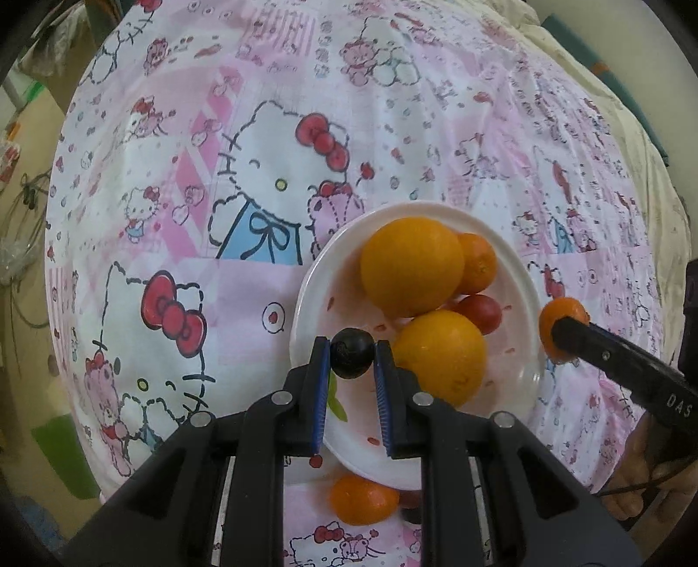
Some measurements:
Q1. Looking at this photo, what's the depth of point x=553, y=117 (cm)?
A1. 26.2 cm

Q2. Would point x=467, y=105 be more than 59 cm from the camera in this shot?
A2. No

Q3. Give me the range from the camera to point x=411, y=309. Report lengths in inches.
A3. 5.7 in

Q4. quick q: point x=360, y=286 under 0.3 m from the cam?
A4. Yes

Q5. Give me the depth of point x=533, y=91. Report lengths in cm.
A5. 26.5 cm

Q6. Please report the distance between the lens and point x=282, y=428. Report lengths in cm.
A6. 6.9 cm

